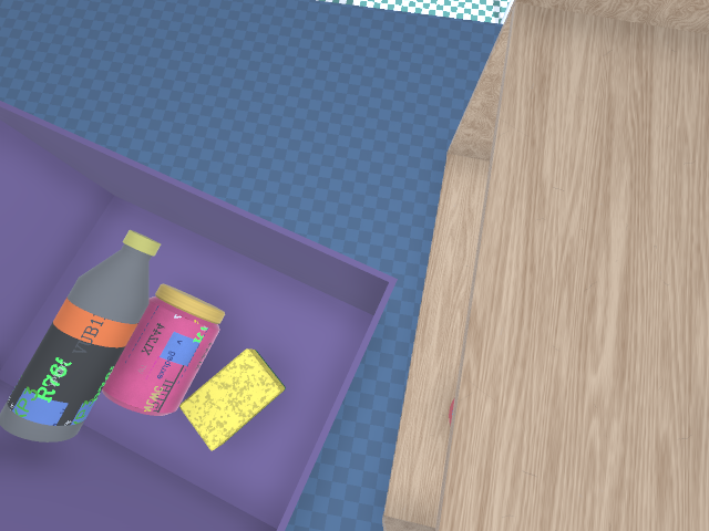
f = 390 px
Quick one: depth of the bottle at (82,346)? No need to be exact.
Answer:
Close to 33 cm.
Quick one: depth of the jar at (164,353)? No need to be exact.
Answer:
Close to 38 cm.
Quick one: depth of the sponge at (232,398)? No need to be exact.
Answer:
Close to 41 cm.
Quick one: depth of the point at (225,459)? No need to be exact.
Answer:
Close to 43 cm.
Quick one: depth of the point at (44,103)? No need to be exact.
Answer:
Close to 54 cm.
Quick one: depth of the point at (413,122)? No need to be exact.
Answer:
Close to 53 cm.
